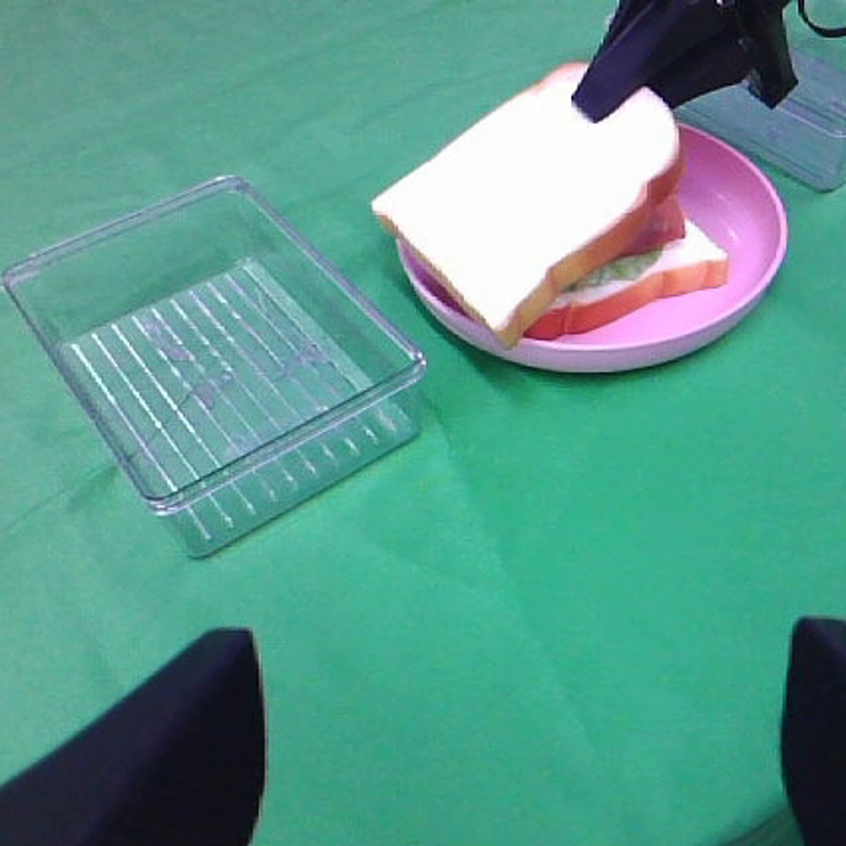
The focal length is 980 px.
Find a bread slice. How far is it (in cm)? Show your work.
Position in the image: (538, 194)
Edges: (438, 275), (654, 96)
Size in the image = √((654 - 438)² + (275 - 96)²) = 281 px
Real size ≈ 13.3 cm
Distance from the camera = focal length · real size / size in the image = 980 · 13.3 / 281 = 46.4 cm
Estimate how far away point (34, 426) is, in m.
0.487
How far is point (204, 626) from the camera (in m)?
0.410
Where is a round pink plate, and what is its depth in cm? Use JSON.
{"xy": [729, 198], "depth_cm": 56.6}
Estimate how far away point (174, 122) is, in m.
0.664
